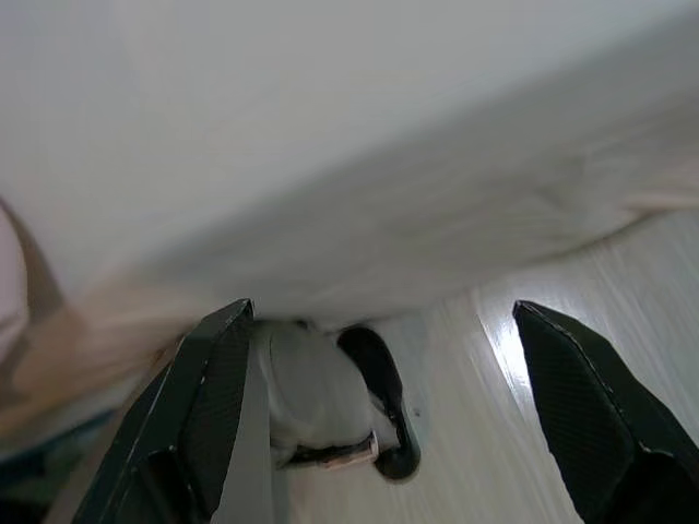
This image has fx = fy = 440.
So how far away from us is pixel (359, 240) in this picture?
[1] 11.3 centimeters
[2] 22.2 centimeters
2
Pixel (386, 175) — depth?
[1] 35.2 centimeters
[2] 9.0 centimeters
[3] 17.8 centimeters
3
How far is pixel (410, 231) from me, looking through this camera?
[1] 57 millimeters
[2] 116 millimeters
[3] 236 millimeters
3
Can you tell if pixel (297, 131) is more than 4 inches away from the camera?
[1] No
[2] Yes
2
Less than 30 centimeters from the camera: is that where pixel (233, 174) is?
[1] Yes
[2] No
1
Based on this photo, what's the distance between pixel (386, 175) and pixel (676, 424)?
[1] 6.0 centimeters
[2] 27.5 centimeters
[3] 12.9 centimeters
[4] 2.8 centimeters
3
